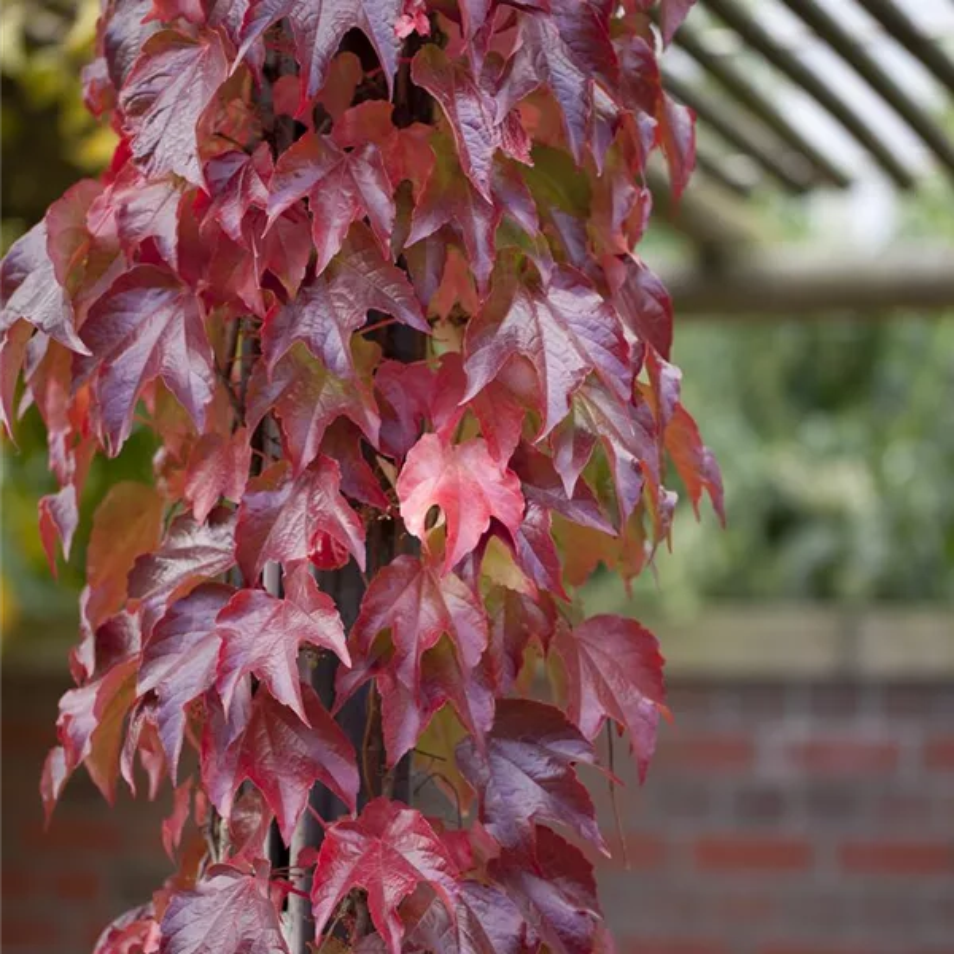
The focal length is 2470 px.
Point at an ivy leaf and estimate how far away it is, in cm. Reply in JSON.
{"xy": [182, 662], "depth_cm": 203.6}
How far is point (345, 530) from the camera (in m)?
2.012
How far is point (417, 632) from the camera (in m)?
2.014
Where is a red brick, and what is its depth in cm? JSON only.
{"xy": [752, 854], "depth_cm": 441.2}
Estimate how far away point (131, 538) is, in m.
2.206
